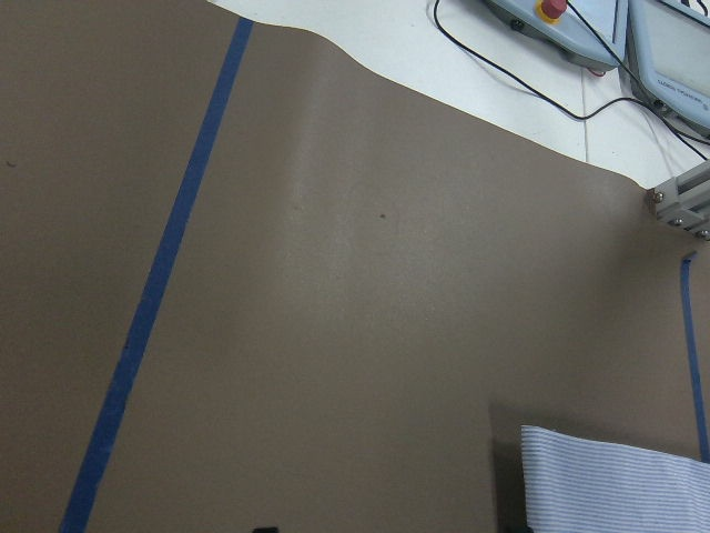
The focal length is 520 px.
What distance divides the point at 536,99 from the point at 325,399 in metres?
0.49

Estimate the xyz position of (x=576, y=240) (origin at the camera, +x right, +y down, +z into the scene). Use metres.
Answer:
(0.173, -0.023, 0.404)

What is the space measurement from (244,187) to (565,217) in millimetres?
253

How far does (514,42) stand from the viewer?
642mm

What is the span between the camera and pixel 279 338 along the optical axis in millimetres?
287

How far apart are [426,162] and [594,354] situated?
7.22 inches

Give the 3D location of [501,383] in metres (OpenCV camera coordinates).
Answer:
(0.094, 0.074, 0.333)

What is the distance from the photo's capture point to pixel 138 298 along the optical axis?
0.27 metres

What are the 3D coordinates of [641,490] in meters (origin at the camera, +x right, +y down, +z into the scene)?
(0.182, 0.140, 0.327)

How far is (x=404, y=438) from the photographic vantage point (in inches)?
11.61

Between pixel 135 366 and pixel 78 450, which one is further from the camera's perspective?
pixel 135 366

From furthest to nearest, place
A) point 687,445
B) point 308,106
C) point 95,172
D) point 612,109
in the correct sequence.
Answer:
point 612,109
point 687,445
point 308,106
point 95,172

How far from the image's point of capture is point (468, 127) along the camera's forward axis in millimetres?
403

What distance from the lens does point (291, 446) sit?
26.9 cm

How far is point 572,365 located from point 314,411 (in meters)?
0.19

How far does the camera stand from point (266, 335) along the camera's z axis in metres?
0.28

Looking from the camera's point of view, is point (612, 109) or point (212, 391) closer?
point (212, 391)

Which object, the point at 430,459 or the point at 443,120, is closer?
the point at 430,459

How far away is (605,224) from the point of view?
16.68 inches

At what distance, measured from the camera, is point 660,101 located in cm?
68.5

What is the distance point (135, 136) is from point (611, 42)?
2.069 ft

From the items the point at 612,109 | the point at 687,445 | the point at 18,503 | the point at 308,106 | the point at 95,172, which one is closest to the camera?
the point at 18,503

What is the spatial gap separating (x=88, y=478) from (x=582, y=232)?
0.37 m
